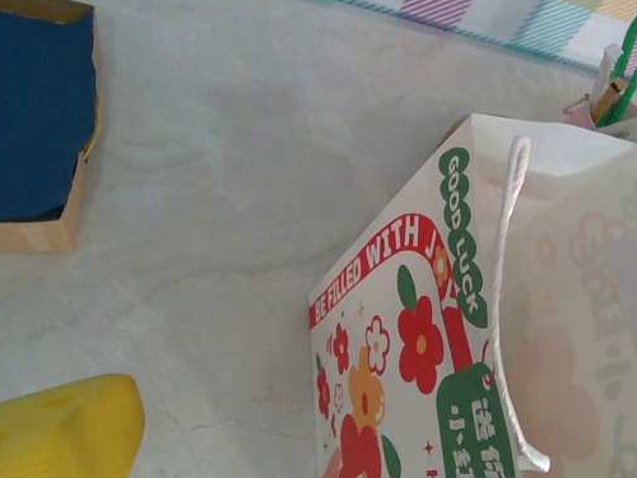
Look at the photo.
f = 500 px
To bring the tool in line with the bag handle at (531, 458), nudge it right.
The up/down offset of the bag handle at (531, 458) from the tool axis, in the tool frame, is 2.8 inches down.
